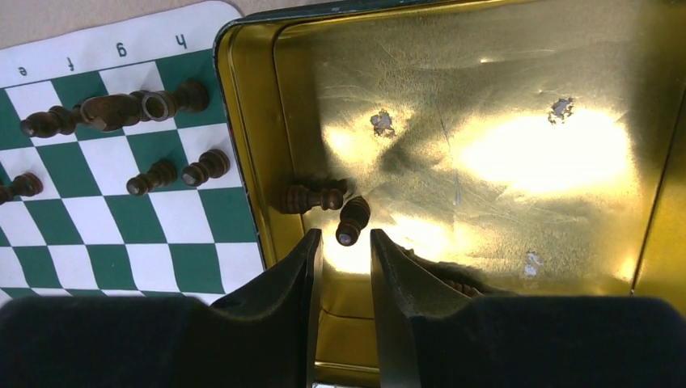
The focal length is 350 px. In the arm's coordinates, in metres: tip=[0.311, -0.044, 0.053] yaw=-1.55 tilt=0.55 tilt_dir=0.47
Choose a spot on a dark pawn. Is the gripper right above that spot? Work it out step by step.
Dark pawn: pixel (356, 212)
Where the gripper would land: (359, 210)
Gap right in the picture ≈ -0.003 m
Gap up in the picture ≈ -0.002 m
Picture right, in the arm's axes = (cos(yaw), sin(yaw)) = (cos(-1.55), sin(-1.55)) = (0.021, -1.000)
Picture up, in the arm's axes = (-sin(yaw), cos(yaw)) = (1.000, 0.021)
Move = gap right × picture right + gap up × picture up = -0.003 × (0.021, -1.000) + (-0.002) × (1.000, 0.021) = (-0.002, 0.003) m
Target = tip + move = (0.311, -0.044) + (-0.002, 0.003) = (0.309, -0.041) m
Length of the move = √((-0.002)² + 0.003²) = 0.004 m
Lined up (within 0.02 m)? 0.004 < 0.02, so yes
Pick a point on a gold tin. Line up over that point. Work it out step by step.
Gold tin: pixel (515, 191)
Where the gripper would land: (359, 210)
Gap right in the picture ≈ 0.072 m
Gap up in the picture ≈ 0.011 m
Picture right, in the arm's axes = (cos(yaw), sin(yaw)) = (cos(-1.55), sin(-1.55)) = (0.021, -1.000)
Picture up, in the arm's axes = (-sin(yaw), cos(yaw)) = (1.000, 0.021)
Move = gap right × picture right + gap up × picture up = 0.072 × (0.021, -1.000) + 0.011 × (1.000, 0.021) = (0.013, -0.072) m
Target = tip + move = (0.311, -0.044) + (0.013, -0.072) = (0.324, -0.116) m
Length of the move = √(0.013² + (-0.072)²) = 0.073 m
Lined up to begin with (within 0.02 m)? 0.073 ≥ 0.02, so no
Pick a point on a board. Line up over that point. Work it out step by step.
Board: pixel (96, 242)
Where the gripper would land: (359, 210)
Gap right in the picture ≈ -0.196 m
Gap up in the picture ≈ -0.052 m
Picture right, in the arm's axes = (cos(yaw), sin(yaw)) = (cos(-1.55), sin(-1.55)) = (0.021, -1.000)
Picture up, in the arm's axes = (-sin(yaw), cos(yaw)) = (1.000, 0.021)
Move = gap right × picture right + gap up × picture up = -0.196 × (0.021, -1.000) + (-0.052) × (1.000, 0.021) = (-0.056, 0.195) m
Target = tip + move = (0.311, -0.044) + (-0.056, 0.195) = (0.255, 0.151) m
Length of the move = √((-0.056)² + 0.195²) = 0.203 m
Lined up to begin with (within 0.02 m)? 0.203 ≥ 0.02, so no
